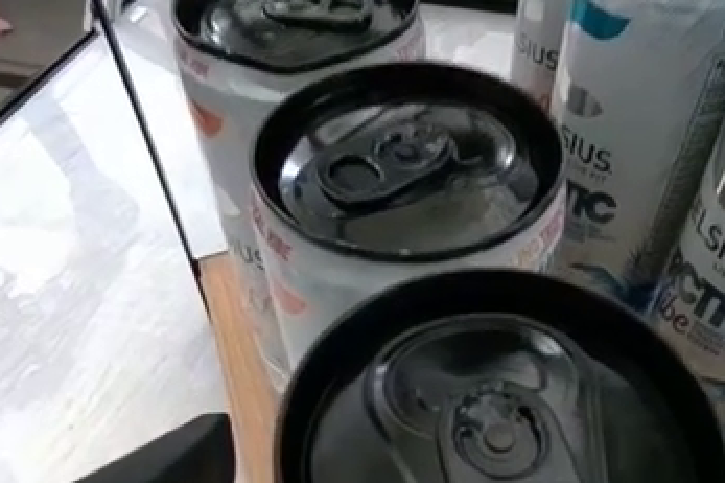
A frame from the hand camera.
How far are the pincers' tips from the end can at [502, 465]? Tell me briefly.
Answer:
My estimate: 2.6 cm.
